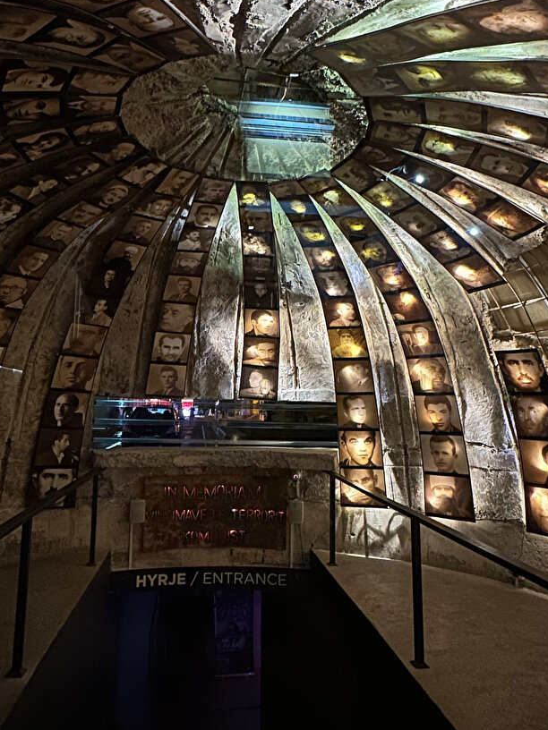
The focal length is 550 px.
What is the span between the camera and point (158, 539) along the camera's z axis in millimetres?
8115

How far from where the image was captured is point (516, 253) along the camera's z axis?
6.43 metres

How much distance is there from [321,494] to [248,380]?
2083 millimetres

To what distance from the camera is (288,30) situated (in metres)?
3.43

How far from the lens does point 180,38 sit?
12.0 feet

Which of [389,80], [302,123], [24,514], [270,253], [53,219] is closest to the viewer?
[24,514]

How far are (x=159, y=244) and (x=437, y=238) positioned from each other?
155 inches

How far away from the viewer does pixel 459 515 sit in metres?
7.77

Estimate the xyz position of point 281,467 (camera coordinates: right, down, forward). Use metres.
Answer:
(0.10, 1.49, 8.13)

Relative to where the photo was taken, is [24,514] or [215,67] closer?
[24,514]

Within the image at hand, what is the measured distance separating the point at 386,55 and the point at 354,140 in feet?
5.09

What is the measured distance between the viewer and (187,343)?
8.51m

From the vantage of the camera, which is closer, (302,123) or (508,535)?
(302,123)

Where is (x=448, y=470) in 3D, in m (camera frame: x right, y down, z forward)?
(2.44, 1.47, 7.93)

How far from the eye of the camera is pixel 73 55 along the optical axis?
3.79 metres

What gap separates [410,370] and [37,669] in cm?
617

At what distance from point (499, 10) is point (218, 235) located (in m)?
5.38

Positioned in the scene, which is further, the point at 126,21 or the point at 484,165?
the point at 484,165

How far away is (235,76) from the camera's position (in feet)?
14.8

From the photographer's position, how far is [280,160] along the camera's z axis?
5898 mm

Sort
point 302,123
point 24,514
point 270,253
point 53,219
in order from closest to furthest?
point 24,514, point 302,123, point 53,219, point 270,253

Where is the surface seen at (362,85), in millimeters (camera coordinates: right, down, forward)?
(698, -2231, 4280)

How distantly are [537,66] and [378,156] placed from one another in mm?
2060
